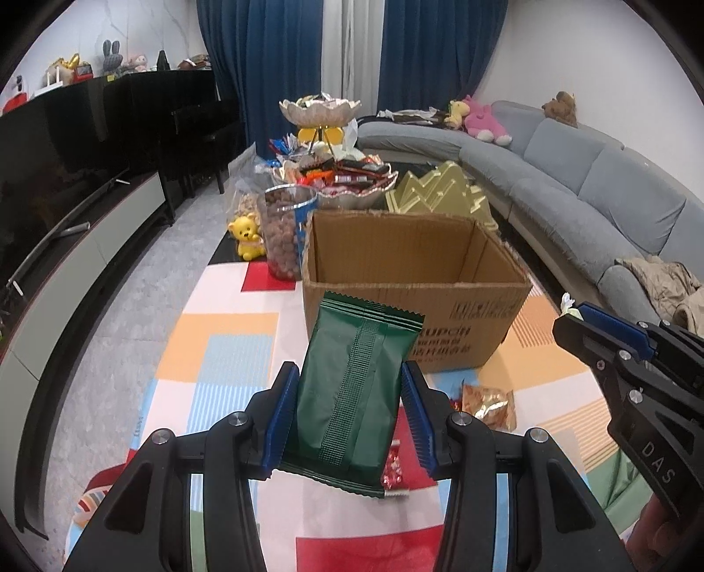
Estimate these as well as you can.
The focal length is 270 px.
Which is the more distant of point column 319, row 397 and point column 164, row 229?
point column 164, row 229

Which is the more distant of point column 414, row 158 and point column 421, row 251?
point column 414, row 158

Which is the more distant of point column 300, row 488 and point column 145, row 181?
point column 145, row 181

